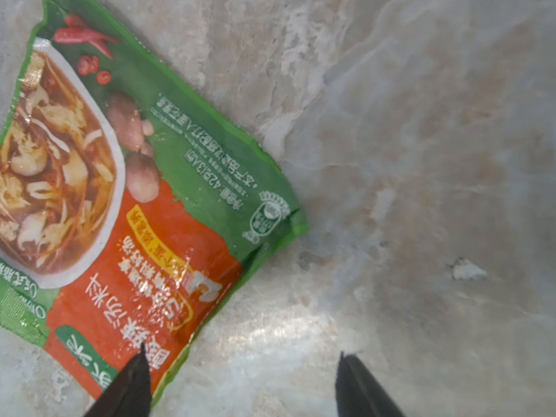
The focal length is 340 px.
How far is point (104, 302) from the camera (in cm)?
13.1
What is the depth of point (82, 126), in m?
0.13
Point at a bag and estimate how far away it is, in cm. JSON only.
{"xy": [134, 205], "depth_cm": 12.3}
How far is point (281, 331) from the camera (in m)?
0.12
